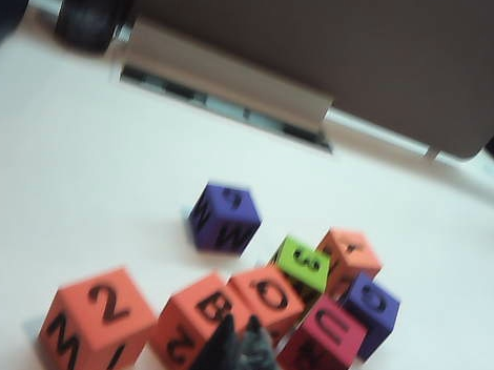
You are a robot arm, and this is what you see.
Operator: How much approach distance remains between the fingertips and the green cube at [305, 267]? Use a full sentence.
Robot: Moving straight along its axis, the tool tip reaches the level of the green cube at [305, 267] after 28 cm.
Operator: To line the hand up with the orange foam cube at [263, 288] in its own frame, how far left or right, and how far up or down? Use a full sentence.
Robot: In the gripper's own frame, pointing the fingers straight at the orange foam cube at [263, 288] calls for a shift of 1 cm left and 23 cm down.
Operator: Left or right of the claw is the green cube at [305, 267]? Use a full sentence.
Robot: The green cube at [305, 267] is positioned to the gripper's right.
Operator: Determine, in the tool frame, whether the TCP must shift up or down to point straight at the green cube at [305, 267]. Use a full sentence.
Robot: In gripper coordinates, pointing straight at the green cube at [305, 267] requires the gripper to move down.
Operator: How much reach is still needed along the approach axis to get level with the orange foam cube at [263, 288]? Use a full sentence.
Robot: The remaining forward travel before the fingers are even with the orange foam cube at [263, 288] is 23 cm.
